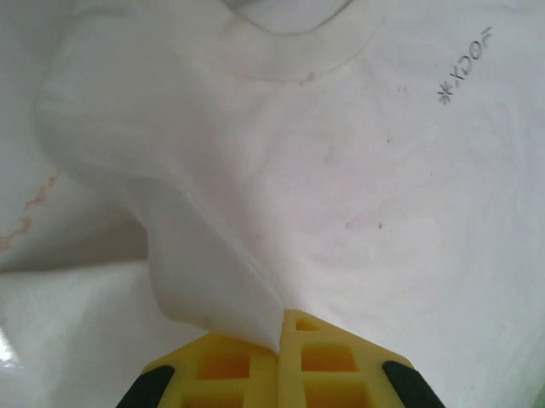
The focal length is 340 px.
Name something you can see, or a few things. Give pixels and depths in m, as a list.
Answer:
- collar (289,21): 0.189 m

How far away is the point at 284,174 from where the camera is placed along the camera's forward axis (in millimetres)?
204

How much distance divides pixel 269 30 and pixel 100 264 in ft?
0.49

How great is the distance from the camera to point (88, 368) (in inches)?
6.53

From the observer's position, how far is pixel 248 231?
0.20 m

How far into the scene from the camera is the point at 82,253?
154mm

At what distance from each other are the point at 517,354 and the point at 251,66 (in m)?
0.49

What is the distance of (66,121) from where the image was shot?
0.14 m

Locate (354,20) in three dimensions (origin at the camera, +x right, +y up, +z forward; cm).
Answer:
(5.2, 11.6, 21.1)

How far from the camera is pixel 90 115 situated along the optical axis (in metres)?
0.15

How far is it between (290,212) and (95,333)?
0.408 feet

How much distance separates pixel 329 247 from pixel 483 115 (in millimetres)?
199

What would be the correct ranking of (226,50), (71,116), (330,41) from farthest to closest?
(330,41) > (226,50) > (71,116)

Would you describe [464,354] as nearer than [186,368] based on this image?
No

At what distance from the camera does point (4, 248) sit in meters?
0.14

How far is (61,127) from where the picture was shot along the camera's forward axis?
0.14 metres

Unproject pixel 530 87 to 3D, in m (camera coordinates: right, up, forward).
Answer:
(0.260, 0.117, 0.335)

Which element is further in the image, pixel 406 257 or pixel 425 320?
pixel 425 320
